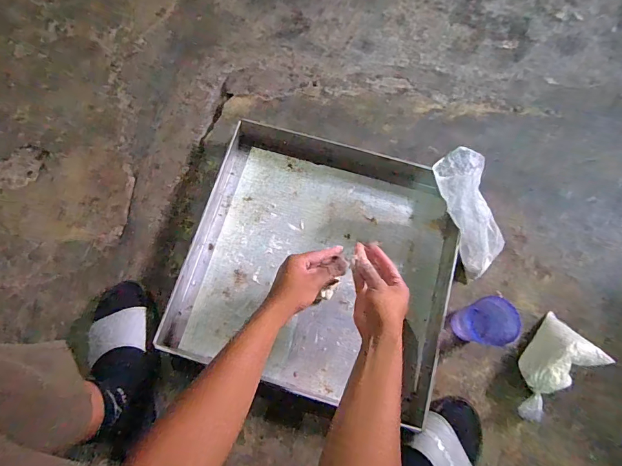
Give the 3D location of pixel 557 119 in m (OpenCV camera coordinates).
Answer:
(0.509, -0.237, 0.839)

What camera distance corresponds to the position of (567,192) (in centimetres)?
80.2

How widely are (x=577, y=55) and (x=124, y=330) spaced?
1.092 metres

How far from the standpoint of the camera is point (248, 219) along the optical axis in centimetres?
74.6

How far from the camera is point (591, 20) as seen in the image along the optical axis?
3.043ft

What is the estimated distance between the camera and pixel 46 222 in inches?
28.39

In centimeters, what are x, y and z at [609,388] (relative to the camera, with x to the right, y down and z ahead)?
(51.6, 27.0, 70.8)

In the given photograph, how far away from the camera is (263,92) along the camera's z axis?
0.822 meters

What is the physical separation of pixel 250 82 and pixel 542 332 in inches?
28.99

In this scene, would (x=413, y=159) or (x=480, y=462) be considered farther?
(x=413, y=159)

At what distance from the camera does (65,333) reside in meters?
0.671

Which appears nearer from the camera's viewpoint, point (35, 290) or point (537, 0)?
point (35, 290)

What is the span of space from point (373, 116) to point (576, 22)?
1.777ft

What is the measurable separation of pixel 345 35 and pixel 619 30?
61.5 centimetres

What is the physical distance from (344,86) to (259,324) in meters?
0.570

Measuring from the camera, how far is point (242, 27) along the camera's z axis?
2.834 ft

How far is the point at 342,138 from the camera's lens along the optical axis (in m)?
0.793

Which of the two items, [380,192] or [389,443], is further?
[380,192]

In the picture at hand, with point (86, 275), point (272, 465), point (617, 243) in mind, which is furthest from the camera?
point (617, 243)

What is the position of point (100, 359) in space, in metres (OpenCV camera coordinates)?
(-0.336, 0.201, 0.591)

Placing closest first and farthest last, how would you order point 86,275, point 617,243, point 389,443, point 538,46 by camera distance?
1. point 389,443
2. point 86,275
3. point 617,243
4. point 538,46

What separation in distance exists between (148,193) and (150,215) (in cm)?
4.6

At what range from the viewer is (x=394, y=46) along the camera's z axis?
87.7 cm
